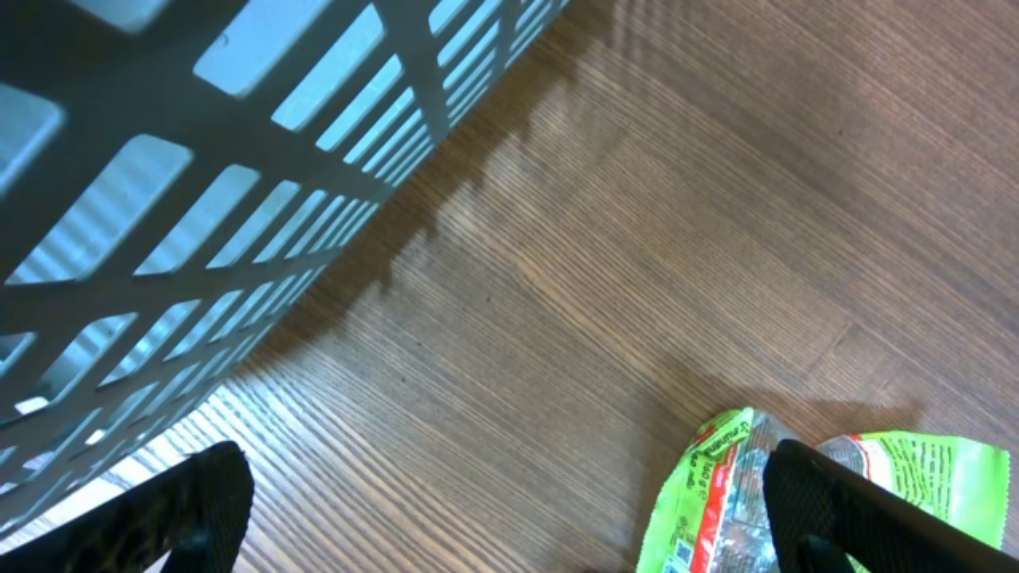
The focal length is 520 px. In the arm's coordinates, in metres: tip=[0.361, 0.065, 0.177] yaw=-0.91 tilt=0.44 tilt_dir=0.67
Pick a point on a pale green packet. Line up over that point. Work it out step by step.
Pale green packet: at (943, 471)
Spot straight below the gripper: (510, 344)
Offset right in the image ≈ 0.226 m
Offset up in the image ≈ -0.063 m
Image right, in the arm's axes = (cos(yaw), sin(yaw)) = (cos(-0.91), sin(-0.91)) = (0.614, -0.790)
Image up, in the arm's axes = (-sin(yaw), cos(yaw)) = (0.790, 0.614)
Move = offset right × image right + offset up × image up = 0.226 × (0.614, -0.790) + (-0.063) × (0.790, 0.614) = (0.089, -0.217) m
Target = tip + move = (0.361, 0.065) + (0.089, -0.217) = (0.450, -0.152) m
Distance to move = √(0.089² + (-0.217)²) = 0.235 m
Lined up to begin with (within 0.02 m)? 0.235 ≥ 0.02, so no
